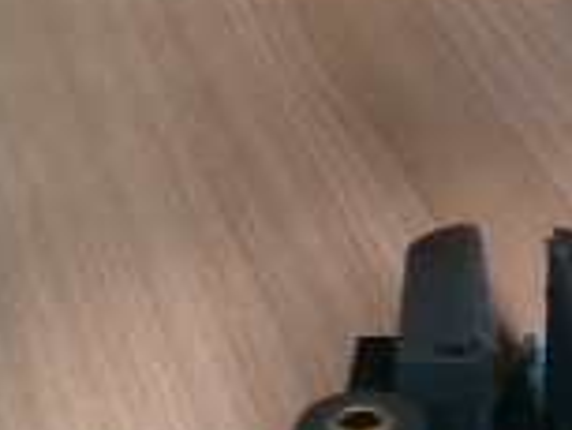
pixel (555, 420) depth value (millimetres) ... 84
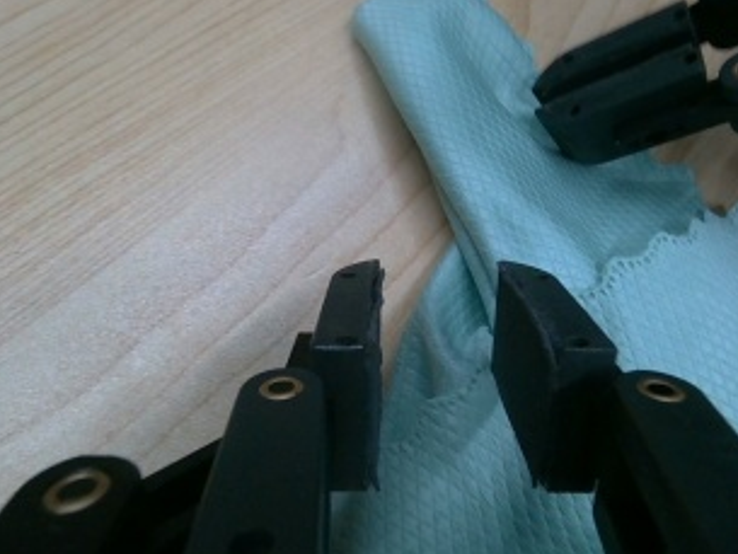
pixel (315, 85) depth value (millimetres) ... 150
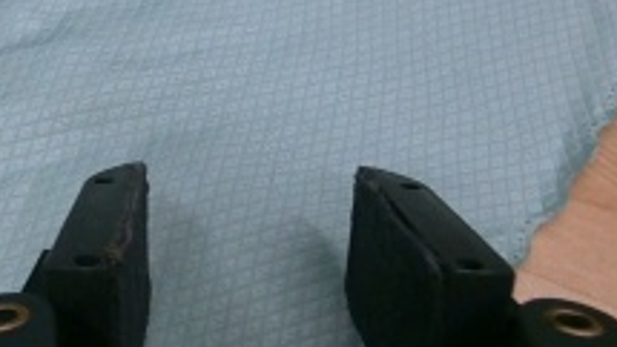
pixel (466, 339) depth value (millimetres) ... 73
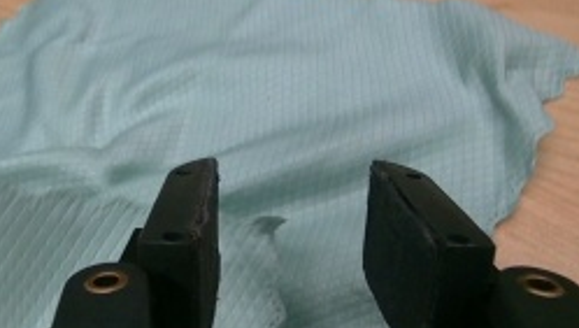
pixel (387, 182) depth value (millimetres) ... 95
